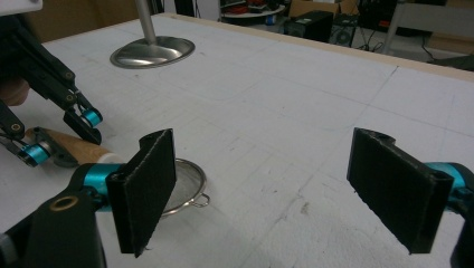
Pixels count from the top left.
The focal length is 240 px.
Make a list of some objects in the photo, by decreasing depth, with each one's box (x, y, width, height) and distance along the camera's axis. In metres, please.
cardboard box: [23, 0, 115, 42]; 1.496 m
round metal stand: [111, 0, 85, 69]; 0.416 m
metal mesh strainer: [162, 159, 48, 58]; 0.194 m

